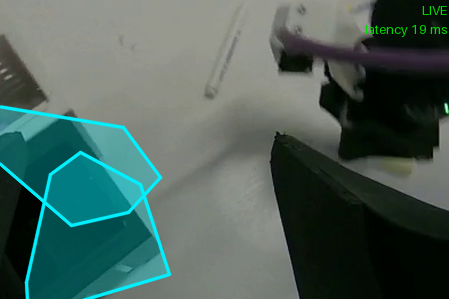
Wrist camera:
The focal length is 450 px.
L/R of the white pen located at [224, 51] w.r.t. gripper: right
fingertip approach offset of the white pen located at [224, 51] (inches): 10.1
